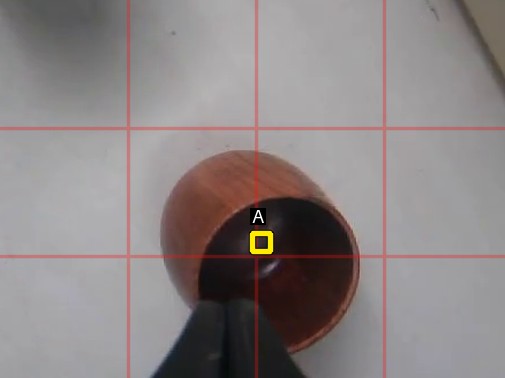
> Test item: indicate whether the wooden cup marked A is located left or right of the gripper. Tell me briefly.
Right, no doubt.
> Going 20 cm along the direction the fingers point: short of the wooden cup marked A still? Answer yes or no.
no
